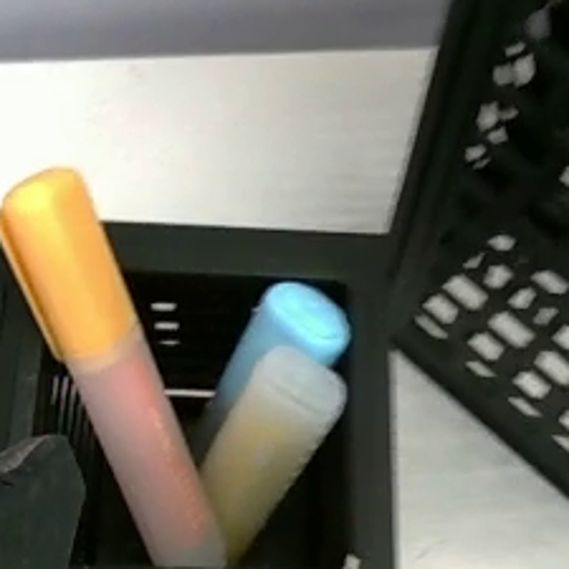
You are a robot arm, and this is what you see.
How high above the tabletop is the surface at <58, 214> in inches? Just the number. 6.5
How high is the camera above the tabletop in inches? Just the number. 14.0
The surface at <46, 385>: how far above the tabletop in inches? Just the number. 4.9
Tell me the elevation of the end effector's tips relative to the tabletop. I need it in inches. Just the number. 8.4
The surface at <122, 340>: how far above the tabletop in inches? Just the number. 5.7
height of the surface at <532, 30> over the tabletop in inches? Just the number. 7.3
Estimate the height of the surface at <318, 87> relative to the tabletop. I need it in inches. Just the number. 0.0
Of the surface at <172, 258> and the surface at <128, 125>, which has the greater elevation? surface at <172, 258>
